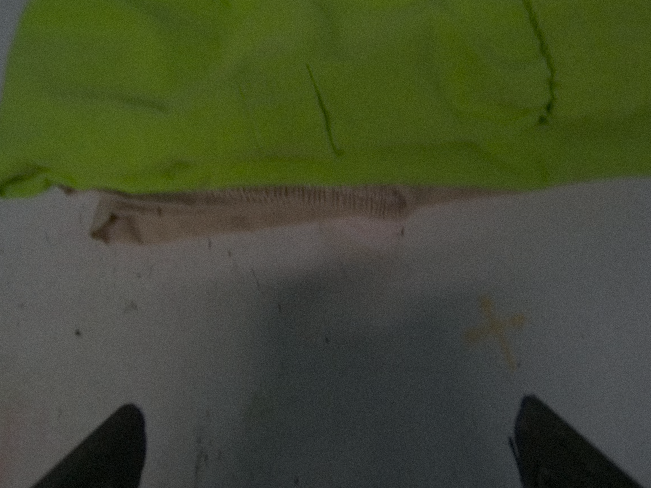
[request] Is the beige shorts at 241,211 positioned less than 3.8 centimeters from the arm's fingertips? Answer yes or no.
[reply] no
